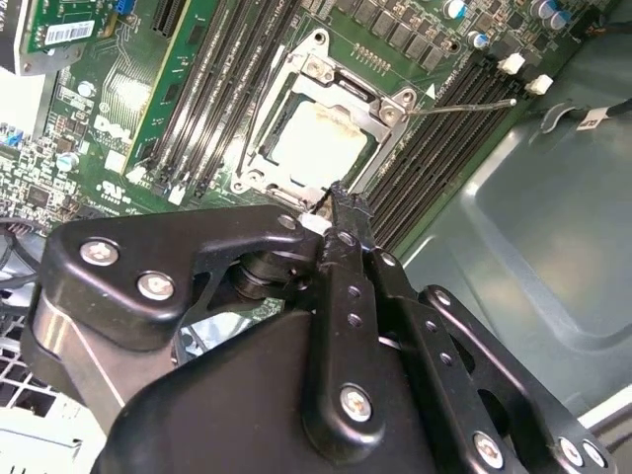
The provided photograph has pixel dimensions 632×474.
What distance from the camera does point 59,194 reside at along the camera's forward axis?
23.5 centimetres

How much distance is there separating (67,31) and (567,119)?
22.6 centimetres

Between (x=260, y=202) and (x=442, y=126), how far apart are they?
0.116 meters

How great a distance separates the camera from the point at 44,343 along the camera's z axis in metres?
0.072

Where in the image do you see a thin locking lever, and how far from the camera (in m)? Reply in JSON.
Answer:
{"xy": [471, 107], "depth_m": 0.210}

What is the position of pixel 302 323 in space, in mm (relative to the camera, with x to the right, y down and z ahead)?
(-2, 19, 85)

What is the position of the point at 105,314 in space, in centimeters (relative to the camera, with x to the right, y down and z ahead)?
(-3.5, 1.3, 6.5)

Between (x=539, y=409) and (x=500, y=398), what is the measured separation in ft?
0.034

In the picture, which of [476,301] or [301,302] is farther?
[476,301]

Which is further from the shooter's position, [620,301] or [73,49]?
[73,49]

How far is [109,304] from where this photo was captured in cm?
6.4

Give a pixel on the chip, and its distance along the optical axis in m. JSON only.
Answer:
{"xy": [316, 143], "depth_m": 0.216}

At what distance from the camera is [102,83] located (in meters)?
0.202

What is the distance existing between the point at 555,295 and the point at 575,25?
0.140m

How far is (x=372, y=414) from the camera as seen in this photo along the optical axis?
62 millimetres

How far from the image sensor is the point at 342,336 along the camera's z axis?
7.7cm

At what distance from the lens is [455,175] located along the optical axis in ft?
0.771

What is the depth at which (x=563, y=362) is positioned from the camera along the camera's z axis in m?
0.142

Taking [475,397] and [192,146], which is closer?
[475,397]
